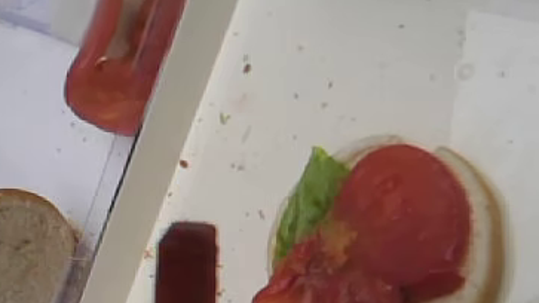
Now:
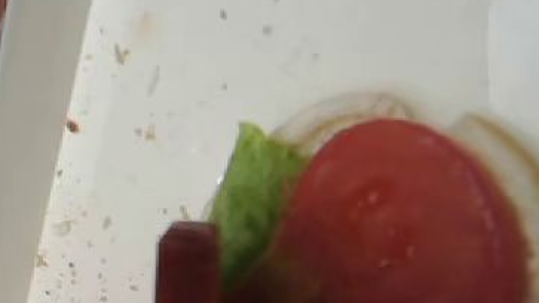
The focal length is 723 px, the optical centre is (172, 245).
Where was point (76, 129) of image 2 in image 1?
[186, 166]
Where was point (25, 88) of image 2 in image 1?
[159, 135]
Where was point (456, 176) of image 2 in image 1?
[434, 171]
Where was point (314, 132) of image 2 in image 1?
[354, 156]
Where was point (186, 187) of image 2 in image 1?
[263, 198]
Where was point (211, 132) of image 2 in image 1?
[284, 164]
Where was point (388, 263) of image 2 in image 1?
[397, 218]
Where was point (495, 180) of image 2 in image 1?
[454, 174]
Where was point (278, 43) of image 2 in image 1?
[330, 112]
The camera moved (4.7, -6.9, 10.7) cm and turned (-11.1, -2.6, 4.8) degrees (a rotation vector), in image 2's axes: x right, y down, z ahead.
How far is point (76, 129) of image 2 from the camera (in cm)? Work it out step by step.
Same point in image 1: (186, 166)
Lens distortion: small
Corrected for the turn = (186, 166) rotated by (11.1, 2.6, -4.8) degrees = (207, 17)
Shift in x = 207 - 76 = 131 px
Pixels from centre = 207 - 172 = 35 px
Depth = (focal length · move right - pixels from centre · move ahead) / shift = (723 · 4.7 - 35 · 10.7) / 131 = (3398.1 - 374.5) / 131 = 3023.6 / 131 = 23.1 cm
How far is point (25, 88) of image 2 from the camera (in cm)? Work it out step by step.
Same point in image 1: (159, 135)
Lens distortion: small
Corrected for the turn = (159, 135) rotated by (11.1, 2.6, -4.8) degrees = (176, -14)
Shift in x = 176 - 25 = 151 px
Pixels from centre = 176 - 172 = 4 px
Depth = (focal length · move right - pixels from centre · move ahead) / shift = (723 · 4.7 - 4 · 10.7) / 151 = (3398.1 - 42.8) / 151 = 3355.3 / 151 = 22.2 cm
